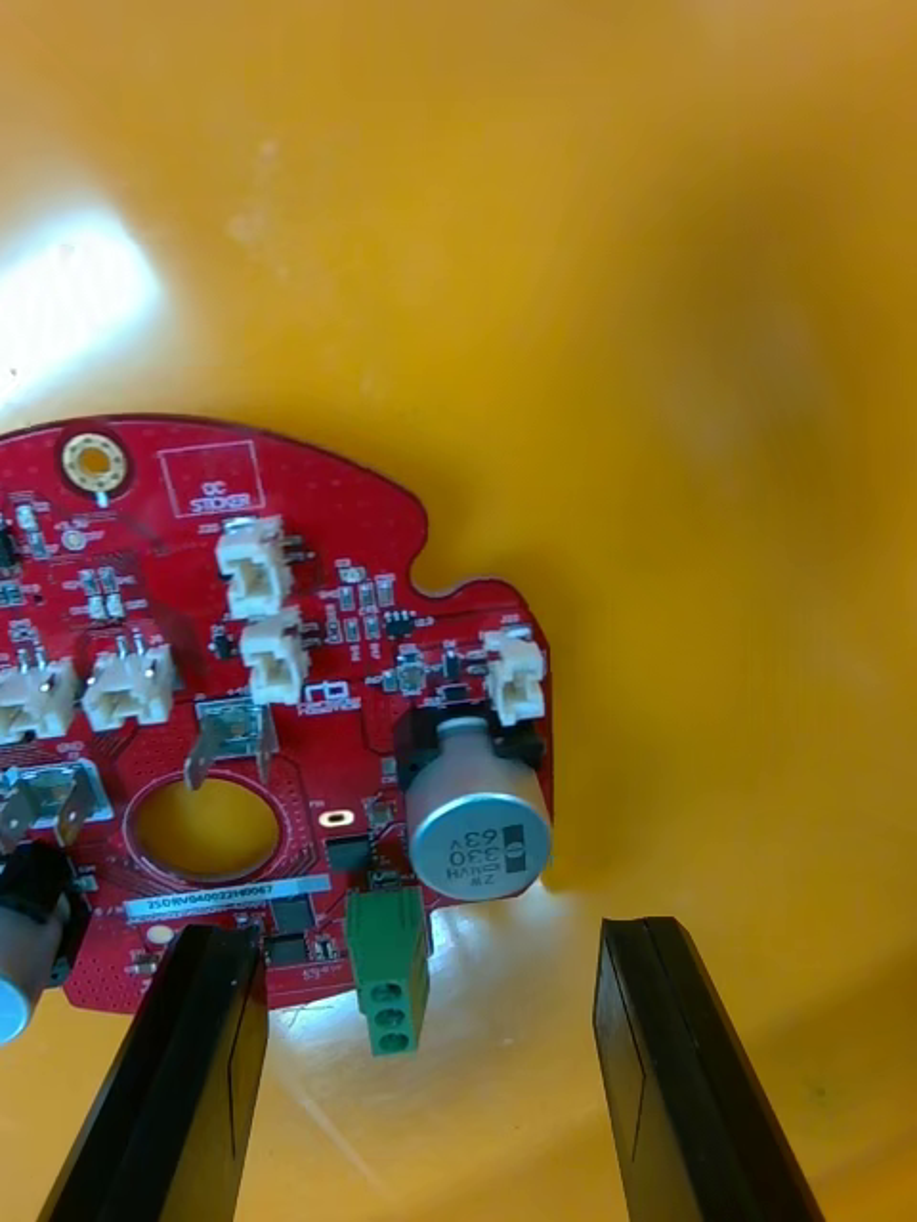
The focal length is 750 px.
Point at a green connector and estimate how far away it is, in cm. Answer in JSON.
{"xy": [386, 944], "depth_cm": 9.9}
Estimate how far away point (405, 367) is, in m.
0.09
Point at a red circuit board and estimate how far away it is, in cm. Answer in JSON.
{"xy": [352, 548], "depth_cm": 8.3}
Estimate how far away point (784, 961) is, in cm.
12.4
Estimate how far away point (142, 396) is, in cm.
8.8
